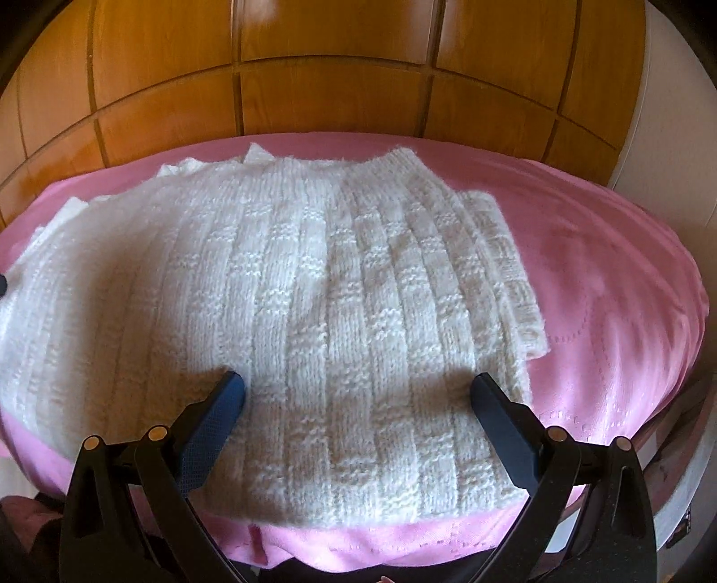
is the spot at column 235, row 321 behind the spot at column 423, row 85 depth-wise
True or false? false
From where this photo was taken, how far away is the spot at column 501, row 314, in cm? 12.0 centimetres
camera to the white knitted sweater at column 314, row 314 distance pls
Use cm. 11.5 centimetres
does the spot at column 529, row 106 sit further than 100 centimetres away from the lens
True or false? false
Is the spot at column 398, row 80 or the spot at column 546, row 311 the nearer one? the spot at column 546, row 311
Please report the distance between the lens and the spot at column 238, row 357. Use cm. 10.2 centimetres
